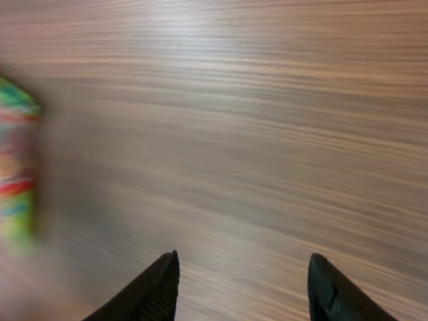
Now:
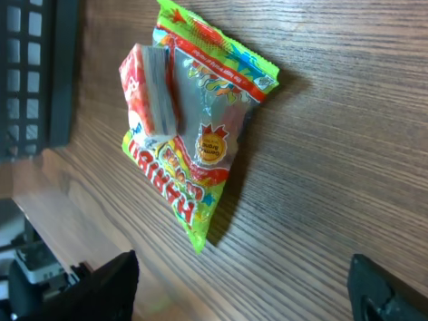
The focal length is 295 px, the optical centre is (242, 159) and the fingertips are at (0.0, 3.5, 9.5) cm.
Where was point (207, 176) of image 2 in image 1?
[6, 190]
